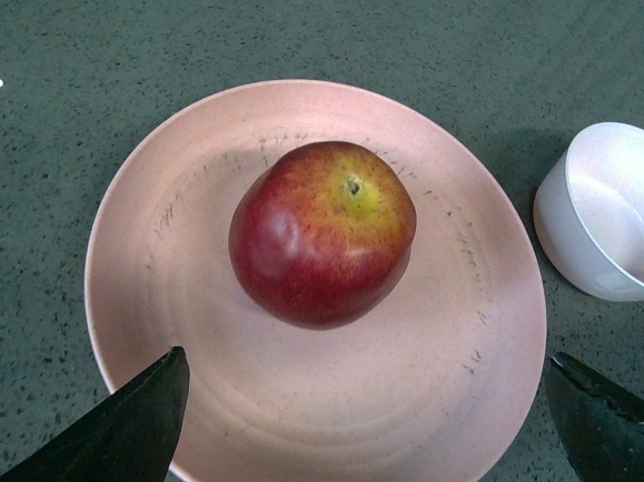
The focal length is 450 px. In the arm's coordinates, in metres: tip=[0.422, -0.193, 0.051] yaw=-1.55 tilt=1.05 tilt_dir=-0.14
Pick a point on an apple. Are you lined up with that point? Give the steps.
Apple: at (322, 228)
Going straight down, the gripper lands at: (271, 437)
Offset right in the image ~ 0.001 m
Offset up in the image ~ 0.065 m
Image right, in the arm's axes = (cos(yaw), sin(yaw)) = (cos(-1.55), sin(-1.55)) = (0.021, -1.000)
Image up, in the arm's axes = (-sin(yaw), cos(yaw)) = (1.000, 0.021)
Move = offset right * image right + offset up * image up = 0.001 * (0.021, -1.000) + 0.065 * (1.000, 0.021) = (0.065, 0.000) m
Target = tip + move = (0.422, -0.193) + (0.065, 0.000) = (0.487, -0.193) m
Distance to move = sqrt(0.065**2 + 0.000**2) = 0.065 m
Lined up (within 0.02 m)? 0.065 >= 0.02, so no
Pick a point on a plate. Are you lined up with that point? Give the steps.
Plate: at (354, 427)
Going straight down, the gripper lands at: (271, 437)
Offset right in the image ~ 0.038 m
Offset up in the image ~ 0.006 m
Image right, in the arm's axes = (cos(yaw), sin(yaw)) = (cos(-1.55), sin(-1.55)) = (0.021, -1.000)
Image up, in the arm's axes = (-sin(yaw), cos(yaw)) = (1.000, 0.021)
Move = offset right * image right + offset up * image up = 0.038 * (0.021, -1.000) + 0.006 * (1.000, 0.021) = (0.007, -0.038) m
Target = tip + move = (0.422, -0.193) + (0.007, -0.038) = (0.429, -0.231) m
Distance to move = sqrt(0.007**2 + (-0.038)**2) = 0.039 m
Lined up (within 0.02 m)? 0.039 >= 0.02, so no
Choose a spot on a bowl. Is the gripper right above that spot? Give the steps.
Bowl: at (606, 202)
Going straight down, the gripper lands at: (271, 437)
Offset right in the image ~ 0.222 m
Offset up in the image ~ 0.164 m
Image right, in the arm's axes = (cos(yaw), sin(yaw)) = (cos(-1.55), sin(-1.55)) = (0.021, -1.000)
Image up, in the arm's axes = (-sin(yaw), cos(yaw)) = (1.000, 0.021)
Move = offset right * image right + offset up * image up = 0.222 * (0.021, -1.000) + 0.164 * (1.000, 0.021) = (0.169, -0.219) m
Target = tip + move = (0.422, -0.193) + (0.169, -0.219) = (0.591, -0.412) m
Distance to move = sqrt(0.169**2 + (-0.219)**2) = 0.277 m
Lined up (within 0.02 m)? 0.277 >= 0.02, so no
